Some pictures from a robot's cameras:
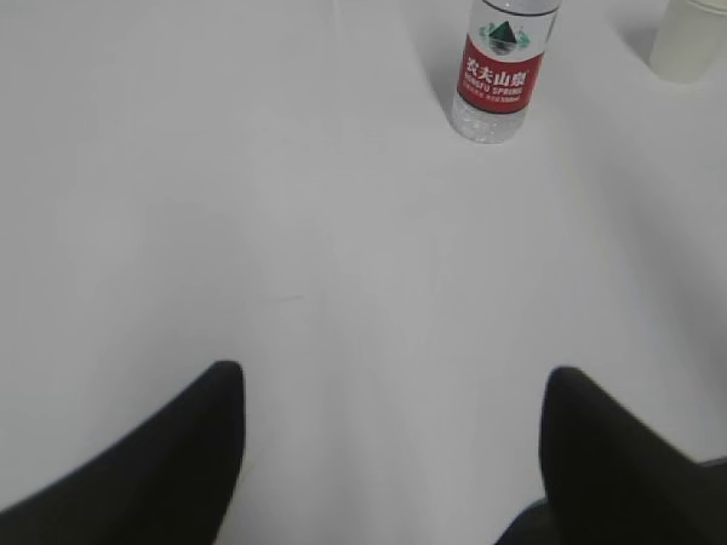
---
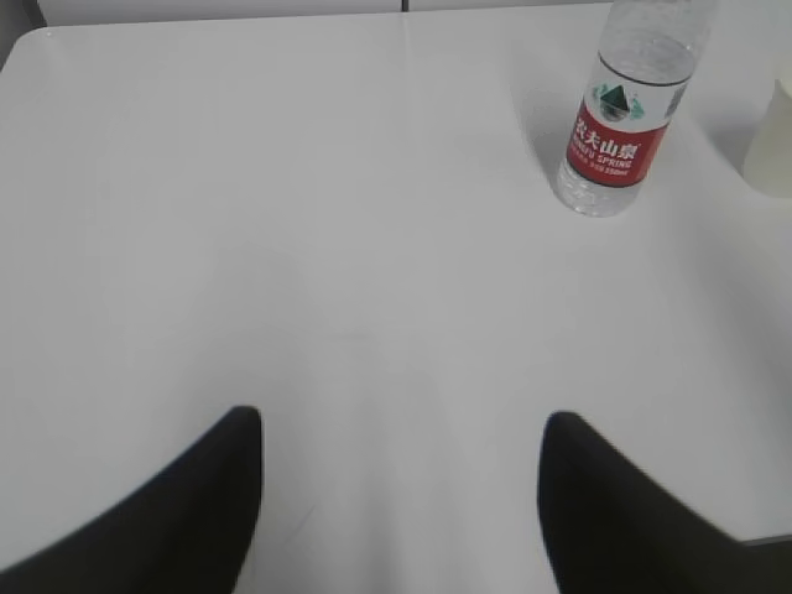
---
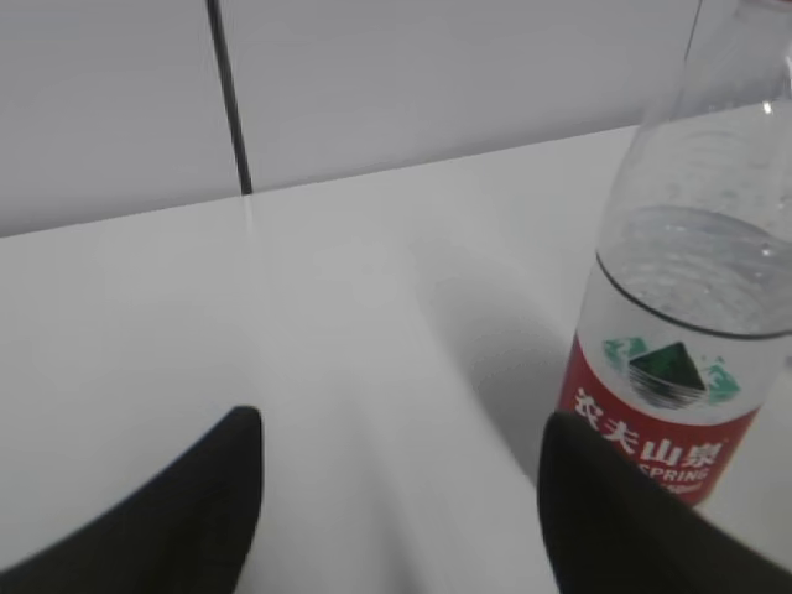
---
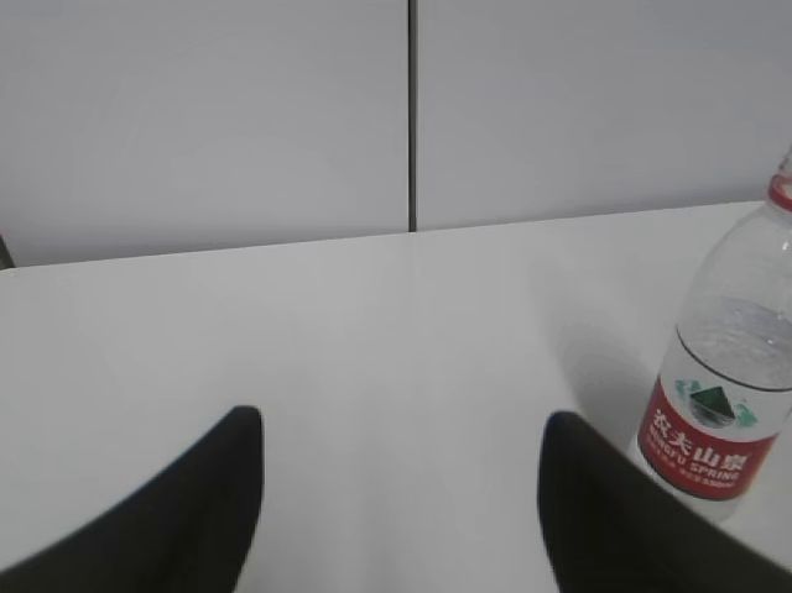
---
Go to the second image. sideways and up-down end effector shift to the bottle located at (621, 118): Right: 14.2 cm, up: 2.6 cm.
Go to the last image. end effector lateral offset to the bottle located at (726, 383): Right: 14.6 cm.
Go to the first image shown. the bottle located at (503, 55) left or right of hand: Right.
